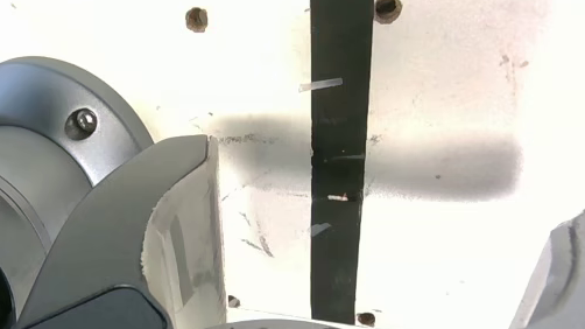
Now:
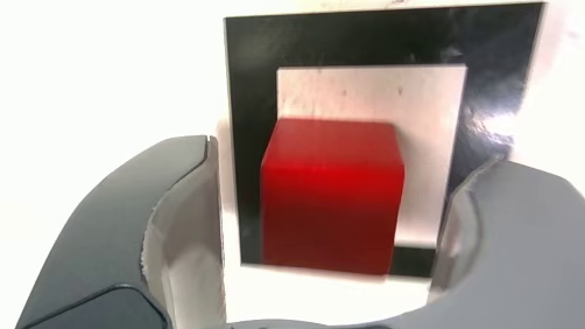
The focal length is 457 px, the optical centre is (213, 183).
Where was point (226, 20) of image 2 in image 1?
out of view
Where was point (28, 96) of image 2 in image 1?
out of view
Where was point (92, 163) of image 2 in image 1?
out of view
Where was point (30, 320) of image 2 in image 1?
on the gripper
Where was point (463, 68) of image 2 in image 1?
out of view
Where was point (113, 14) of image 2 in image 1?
out of view
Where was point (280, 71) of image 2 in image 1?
out of view
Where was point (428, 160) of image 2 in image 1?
out of view
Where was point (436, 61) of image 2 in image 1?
out of view
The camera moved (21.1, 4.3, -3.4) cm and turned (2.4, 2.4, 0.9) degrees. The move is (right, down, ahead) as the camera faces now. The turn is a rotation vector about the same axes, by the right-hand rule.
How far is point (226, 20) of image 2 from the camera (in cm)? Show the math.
Same point in image 1: out of view, so can't triangulate
Estimated depth ~ 15.8 cm
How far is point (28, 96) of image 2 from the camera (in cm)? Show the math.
Same point in image 1: out of view, so can't triangulate
Estimated depth ~ 19.3 cm
